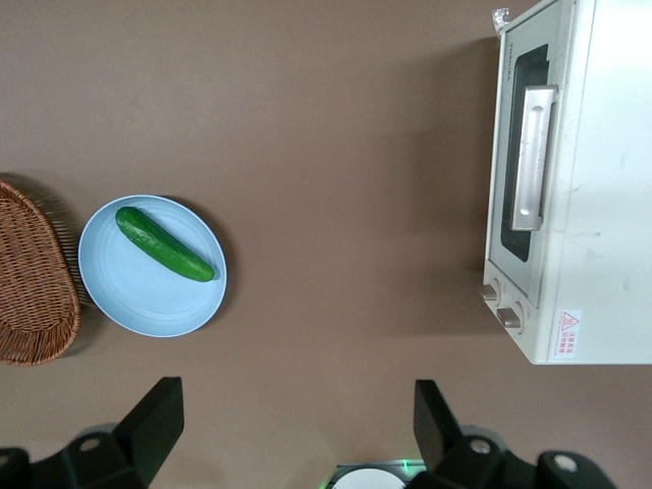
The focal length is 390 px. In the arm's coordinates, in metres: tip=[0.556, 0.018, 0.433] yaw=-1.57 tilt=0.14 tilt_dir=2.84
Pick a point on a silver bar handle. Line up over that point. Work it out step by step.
Silver bar handle: at (540, 97)
Where the gripper would land: (337, 204)
Offset right in the picture ≈ 0.188 m
Offset up in the picture ≈ 0.125 m
Picture right, in the arm's axes = (cos(yaw), sin(yaw)) = (cos(-1.57), sin(-1.57)) = (0.001, -1.000)
Picture up, in the arm's axes = (-sin(yaw), cos(yaw)) = (1.000, 0.001)
Move = offset right × picture right + offset up × picture up = 0.188 × (0.001, -1.000) + 0.125 × (1.000, 0.001) = (0.125, -0.188) m
Target = tip + move = (0.556, 0.018) + (0.125, -0.188) = (0.681, -0.170) m
Distance to move = √(0.125² + (-0.188)²) = 0.226 m
Lined up to begin with (within 0.02 m)? 0.226 ≥ 0.02, so no
